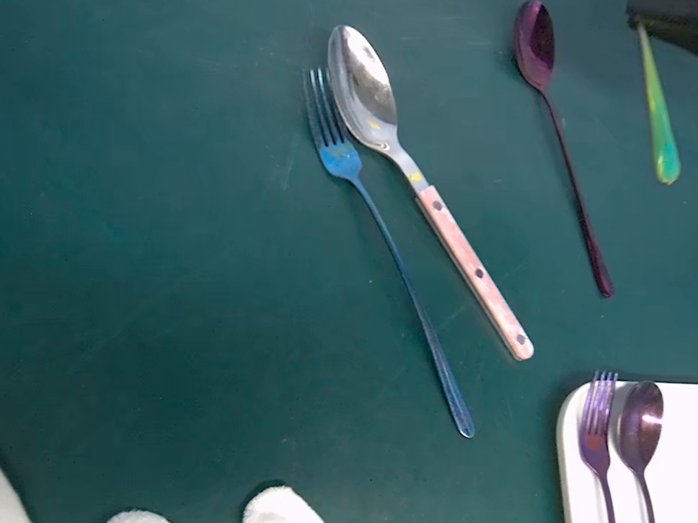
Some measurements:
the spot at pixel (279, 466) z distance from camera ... 9 inches
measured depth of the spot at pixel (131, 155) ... 10 inches
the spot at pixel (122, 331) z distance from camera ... 9 inches
